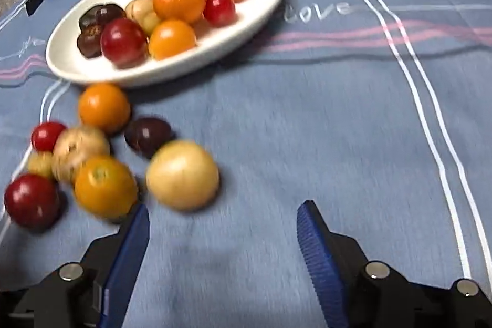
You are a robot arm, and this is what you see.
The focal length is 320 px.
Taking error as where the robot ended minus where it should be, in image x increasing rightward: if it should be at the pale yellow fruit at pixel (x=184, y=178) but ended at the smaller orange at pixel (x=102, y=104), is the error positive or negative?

negative

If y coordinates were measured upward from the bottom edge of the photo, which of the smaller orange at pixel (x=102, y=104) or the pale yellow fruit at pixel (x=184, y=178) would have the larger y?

the smaller orange

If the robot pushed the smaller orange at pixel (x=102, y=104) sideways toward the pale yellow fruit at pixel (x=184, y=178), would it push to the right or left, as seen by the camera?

right

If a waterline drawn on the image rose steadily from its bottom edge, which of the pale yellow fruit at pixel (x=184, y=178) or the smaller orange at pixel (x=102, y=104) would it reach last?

the smaller orange

